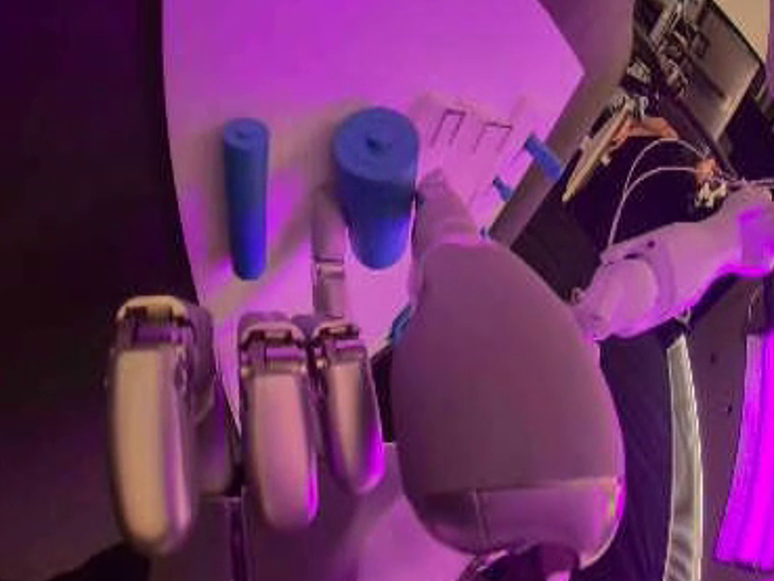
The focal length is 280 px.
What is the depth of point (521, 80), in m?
0.169
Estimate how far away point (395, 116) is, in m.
0.108
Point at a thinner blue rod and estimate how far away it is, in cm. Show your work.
Position in the image: (246, 194)
Opposite edges: (245, 118), (245, 280)
Size in the image = 280 − 118 = 162 px
Physical size ≈ 4.7 cm
Depth = focal length × physical size / size in the image = 280 × 4.7 / 162 = 8.1 cm
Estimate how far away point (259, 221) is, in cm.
8.5
